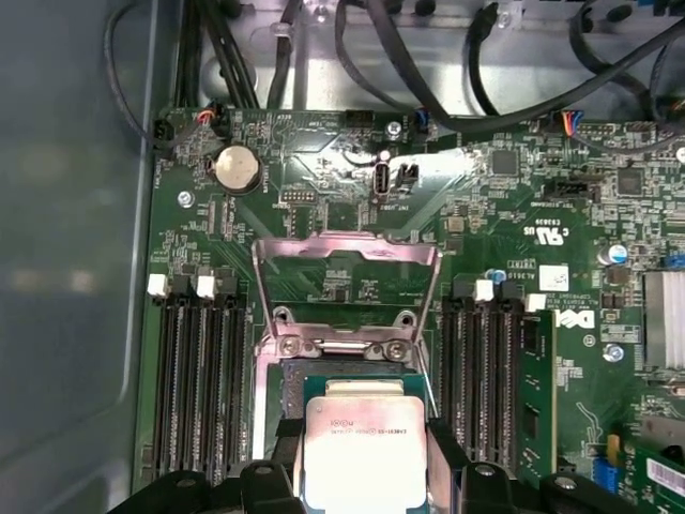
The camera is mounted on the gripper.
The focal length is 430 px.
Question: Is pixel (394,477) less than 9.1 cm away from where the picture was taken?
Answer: nope

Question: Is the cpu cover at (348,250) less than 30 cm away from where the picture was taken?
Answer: yep

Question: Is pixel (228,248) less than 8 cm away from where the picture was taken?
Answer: nope

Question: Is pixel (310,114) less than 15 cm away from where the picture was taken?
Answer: nope

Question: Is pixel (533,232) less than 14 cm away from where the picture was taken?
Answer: nope

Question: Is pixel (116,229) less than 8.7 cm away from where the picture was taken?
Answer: nope

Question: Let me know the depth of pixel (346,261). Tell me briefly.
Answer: Approximately 19.2 cm.

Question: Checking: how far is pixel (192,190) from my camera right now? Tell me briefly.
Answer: Estimated at 19.6 cm.

